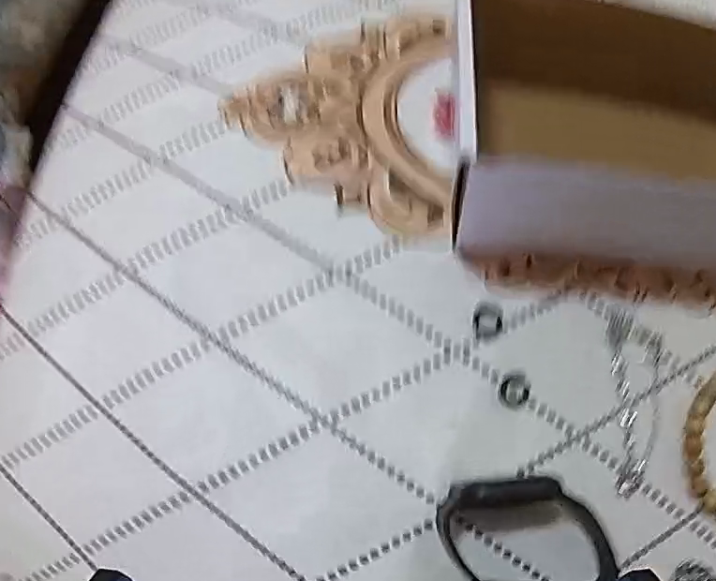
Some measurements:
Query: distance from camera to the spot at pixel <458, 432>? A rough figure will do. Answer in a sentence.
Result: The camera sees the spot at pixel <458, 432> at a depth of 23 cm.
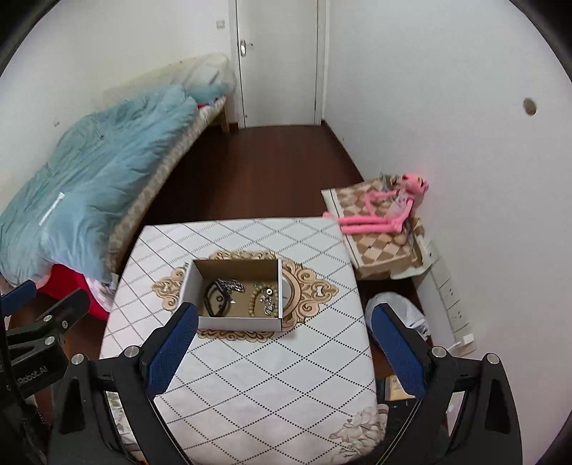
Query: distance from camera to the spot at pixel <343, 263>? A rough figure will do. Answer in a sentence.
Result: The camera sees the spot at pixel <343, 263> at a depth of 49 cm.
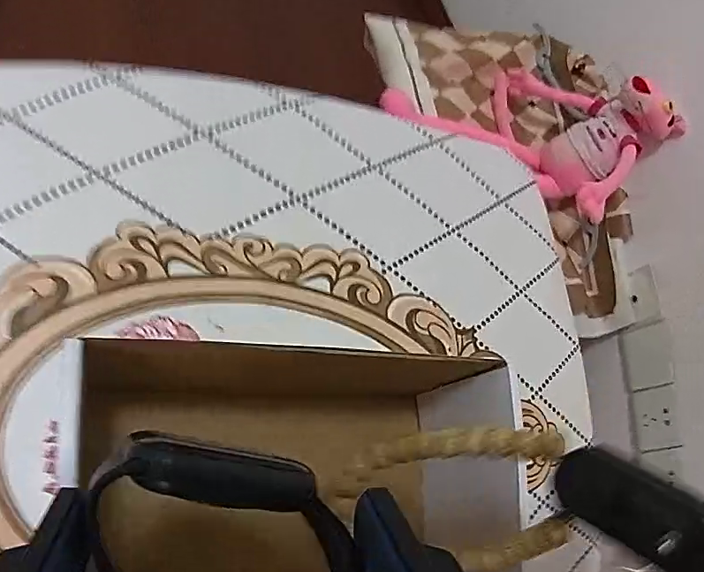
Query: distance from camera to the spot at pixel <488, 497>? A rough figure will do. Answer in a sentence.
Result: The camera sees the spot at pixel <488, 497> at a depth of 22 cm.
